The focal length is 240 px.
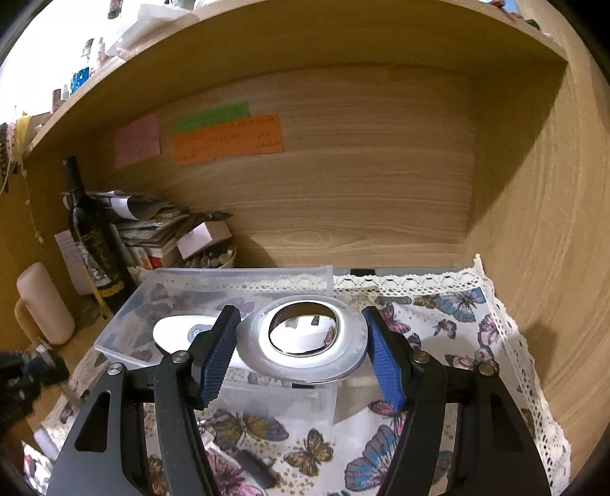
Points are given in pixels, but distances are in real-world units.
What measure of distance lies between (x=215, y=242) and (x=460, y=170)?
1.399 ft

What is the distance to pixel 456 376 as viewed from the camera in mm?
63

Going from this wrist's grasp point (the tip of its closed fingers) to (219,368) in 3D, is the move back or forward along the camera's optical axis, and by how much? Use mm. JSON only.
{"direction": "back", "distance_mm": 48}

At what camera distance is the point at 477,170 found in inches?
11.18

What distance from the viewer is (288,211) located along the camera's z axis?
1.295ft

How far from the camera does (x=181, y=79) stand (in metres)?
0.223

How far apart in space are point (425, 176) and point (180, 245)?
42.2 cm

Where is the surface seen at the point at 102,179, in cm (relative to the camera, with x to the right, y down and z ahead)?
(-48.5, -18.2, 41.2)

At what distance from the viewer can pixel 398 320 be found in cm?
28.4

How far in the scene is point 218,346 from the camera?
0.083 m

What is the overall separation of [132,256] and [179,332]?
303 millimetres

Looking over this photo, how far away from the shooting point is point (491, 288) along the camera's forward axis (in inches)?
9.60

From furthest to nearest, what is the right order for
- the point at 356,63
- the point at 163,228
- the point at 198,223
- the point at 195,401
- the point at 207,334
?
the point at 198,223, the point at 163,228, the point at 356,63, the point at 207,334, the point at 195,401

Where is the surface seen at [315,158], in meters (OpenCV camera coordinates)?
(0.026, -0.145, 0.344)

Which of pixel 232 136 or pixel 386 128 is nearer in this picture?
pixel 386 128

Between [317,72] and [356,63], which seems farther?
[317,72]

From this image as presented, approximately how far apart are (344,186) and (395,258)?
0.161 metres

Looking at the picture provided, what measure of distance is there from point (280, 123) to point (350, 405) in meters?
0.380

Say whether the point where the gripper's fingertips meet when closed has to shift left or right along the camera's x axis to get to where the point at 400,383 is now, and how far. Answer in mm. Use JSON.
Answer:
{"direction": "right", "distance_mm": 33}

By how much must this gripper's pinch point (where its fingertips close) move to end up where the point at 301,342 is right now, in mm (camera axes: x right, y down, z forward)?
(0, 3, -32)

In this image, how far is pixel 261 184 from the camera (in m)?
0.378

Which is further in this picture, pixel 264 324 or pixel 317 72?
pixel 317 72

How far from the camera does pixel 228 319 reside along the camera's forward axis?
0.334ft

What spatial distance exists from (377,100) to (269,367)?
35.5 centimetres

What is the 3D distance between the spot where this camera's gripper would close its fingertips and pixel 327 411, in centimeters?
13.5

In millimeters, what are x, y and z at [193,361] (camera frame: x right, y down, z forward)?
(-37, 38, 71)

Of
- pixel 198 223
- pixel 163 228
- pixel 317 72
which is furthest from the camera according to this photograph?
pixel 198 223
